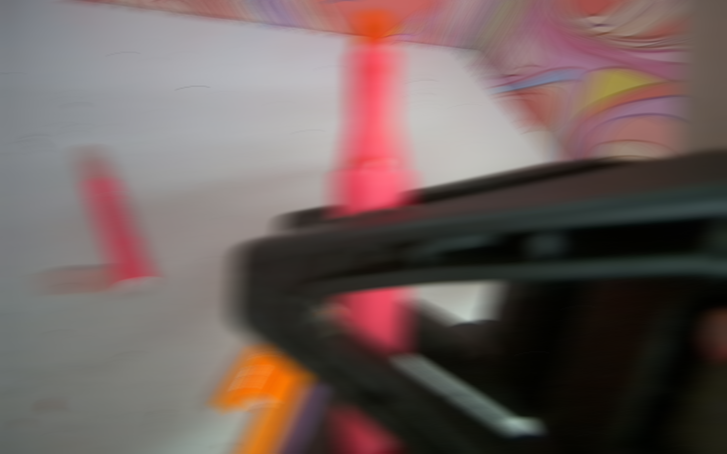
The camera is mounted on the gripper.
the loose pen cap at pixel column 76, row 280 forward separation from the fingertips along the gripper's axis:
8.9 centimeters
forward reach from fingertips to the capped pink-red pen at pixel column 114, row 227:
11.8 centimeters
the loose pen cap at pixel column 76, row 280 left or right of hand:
Left
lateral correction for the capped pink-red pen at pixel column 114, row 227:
Left 19.6 centimeters
